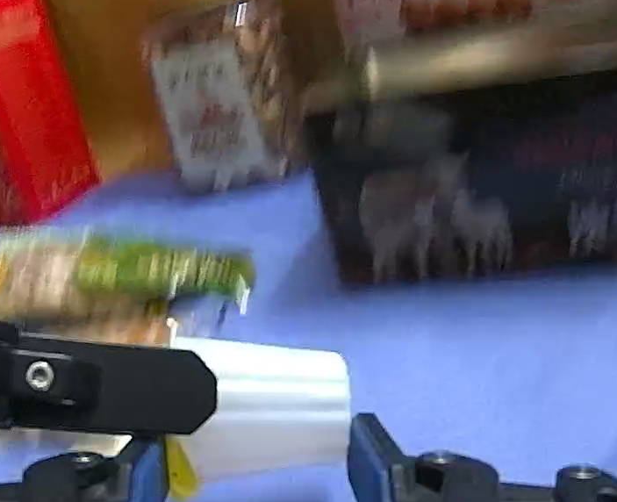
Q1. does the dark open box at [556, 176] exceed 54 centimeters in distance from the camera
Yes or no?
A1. No

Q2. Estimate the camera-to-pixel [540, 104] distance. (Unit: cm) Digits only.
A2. 22.2

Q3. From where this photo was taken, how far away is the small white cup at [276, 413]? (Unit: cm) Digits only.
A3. 12.9

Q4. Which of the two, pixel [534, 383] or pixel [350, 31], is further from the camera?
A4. pixel [350, 31]

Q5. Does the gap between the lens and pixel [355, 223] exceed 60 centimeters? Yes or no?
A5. No

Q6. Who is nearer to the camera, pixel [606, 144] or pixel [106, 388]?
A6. pixel [106, 388]

